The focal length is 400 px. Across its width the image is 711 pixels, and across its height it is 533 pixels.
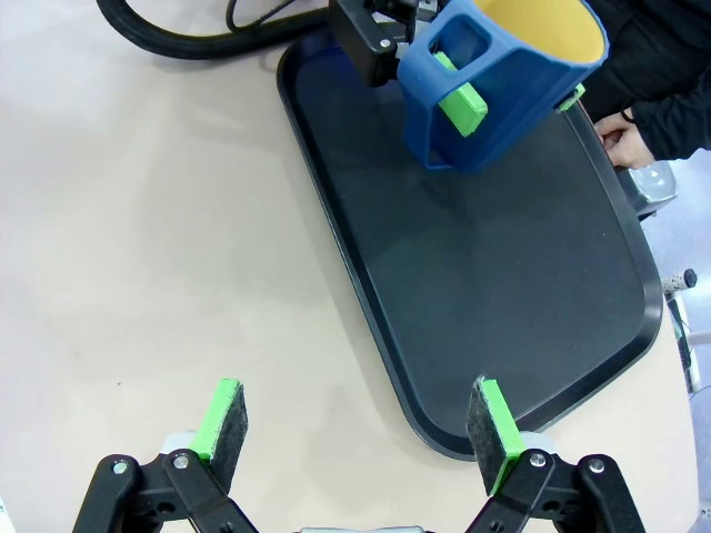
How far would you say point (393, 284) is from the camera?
25.9 cm

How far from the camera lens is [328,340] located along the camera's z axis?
24.8 centimetres

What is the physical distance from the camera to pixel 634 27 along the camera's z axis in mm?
314

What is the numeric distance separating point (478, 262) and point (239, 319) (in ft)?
0.54

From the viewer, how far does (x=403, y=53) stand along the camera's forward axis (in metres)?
0.17

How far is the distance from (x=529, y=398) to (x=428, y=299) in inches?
4.10

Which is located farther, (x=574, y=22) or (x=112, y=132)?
(x=112, y=132)

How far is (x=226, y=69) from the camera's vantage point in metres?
0.28

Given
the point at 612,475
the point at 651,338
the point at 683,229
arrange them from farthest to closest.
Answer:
1. the point at 683,229
2. the point at 651,338
3. the point at 612,475

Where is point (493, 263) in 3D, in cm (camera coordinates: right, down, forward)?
(9.7, -0.8, 27.5)

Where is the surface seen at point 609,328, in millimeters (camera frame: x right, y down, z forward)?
(207, 43, 282)

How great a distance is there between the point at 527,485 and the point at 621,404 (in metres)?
0.28

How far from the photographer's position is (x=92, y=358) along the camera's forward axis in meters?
0.22

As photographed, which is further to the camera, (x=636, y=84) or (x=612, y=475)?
(x=636, y=84)

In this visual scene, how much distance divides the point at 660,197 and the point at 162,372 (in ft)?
4.28

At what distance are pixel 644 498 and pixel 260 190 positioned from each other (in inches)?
16.75

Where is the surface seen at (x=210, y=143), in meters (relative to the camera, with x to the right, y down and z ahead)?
(-0.105, -0.094, 0.262)

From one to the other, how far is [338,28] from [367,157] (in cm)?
10.7

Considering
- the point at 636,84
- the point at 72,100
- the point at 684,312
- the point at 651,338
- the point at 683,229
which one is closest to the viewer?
the point at 72,100

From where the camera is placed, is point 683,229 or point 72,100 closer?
point 72,100

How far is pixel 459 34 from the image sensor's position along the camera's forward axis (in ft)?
0.48

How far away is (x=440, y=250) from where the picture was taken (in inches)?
10.61

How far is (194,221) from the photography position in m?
0.25
